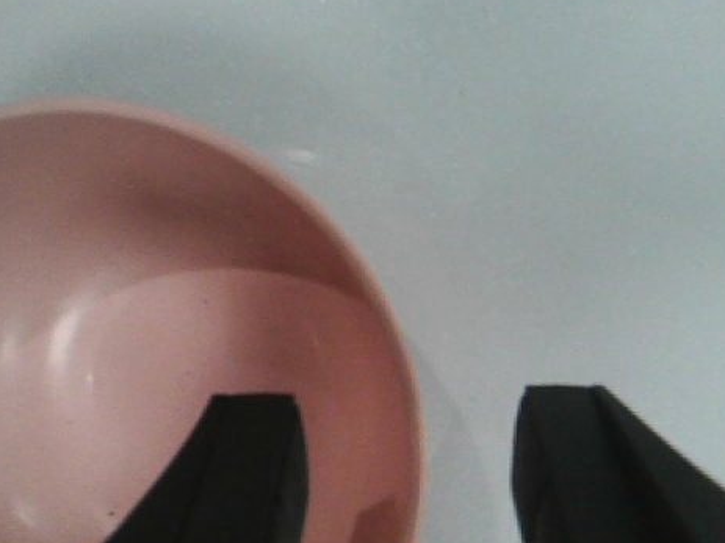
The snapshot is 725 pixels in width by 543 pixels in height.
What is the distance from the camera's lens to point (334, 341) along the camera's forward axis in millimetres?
196

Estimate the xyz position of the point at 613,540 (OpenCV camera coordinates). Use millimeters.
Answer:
(29, 31, 90)

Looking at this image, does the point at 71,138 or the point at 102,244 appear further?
the point at 102,244

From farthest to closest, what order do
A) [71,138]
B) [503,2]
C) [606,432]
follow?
[503,2] → [71,138] → [606,432]

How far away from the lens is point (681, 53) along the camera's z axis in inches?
7.09

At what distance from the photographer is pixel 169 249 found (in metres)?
0.191

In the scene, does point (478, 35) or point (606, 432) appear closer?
point (606, 432)

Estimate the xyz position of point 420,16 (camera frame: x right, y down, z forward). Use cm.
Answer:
(1.4, -6.3, 18.9)

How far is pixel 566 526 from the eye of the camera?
0.301 feet

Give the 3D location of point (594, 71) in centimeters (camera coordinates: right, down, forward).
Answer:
(5.6, -4.9, 18.4)

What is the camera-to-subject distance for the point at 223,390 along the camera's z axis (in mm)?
200

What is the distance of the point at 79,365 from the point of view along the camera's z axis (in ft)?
0.666

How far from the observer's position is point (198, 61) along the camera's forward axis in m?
0.197

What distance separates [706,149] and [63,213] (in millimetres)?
151

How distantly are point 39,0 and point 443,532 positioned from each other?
0.565ft

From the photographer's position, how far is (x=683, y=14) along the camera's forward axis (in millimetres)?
179

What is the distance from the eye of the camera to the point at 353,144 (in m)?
0.195

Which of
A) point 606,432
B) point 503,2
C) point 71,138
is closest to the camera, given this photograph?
point 606,432

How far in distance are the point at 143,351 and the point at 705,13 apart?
0.528 feet

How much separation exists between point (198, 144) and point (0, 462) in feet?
0.333

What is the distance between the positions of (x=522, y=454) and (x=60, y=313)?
0.438ft

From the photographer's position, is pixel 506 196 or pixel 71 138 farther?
pixel 506 196

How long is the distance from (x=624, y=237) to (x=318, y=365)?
0.270 ft
